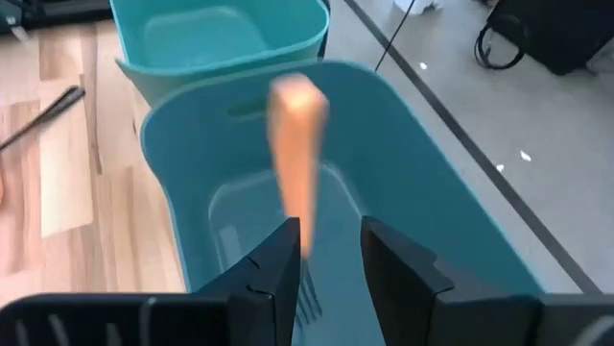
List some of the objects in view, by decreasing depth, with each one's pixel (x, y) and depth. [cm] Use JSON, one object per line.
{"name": "black cable", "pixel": [481, 56], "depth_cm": 182.7}
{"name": "teal plastic bin", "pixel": [167, 46], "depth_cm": 41.2}
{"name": "black cable", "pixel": [74, 93], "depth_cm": 36.1}
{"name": "teal plastic bin", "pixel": [206, 145], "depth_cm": 26.5}

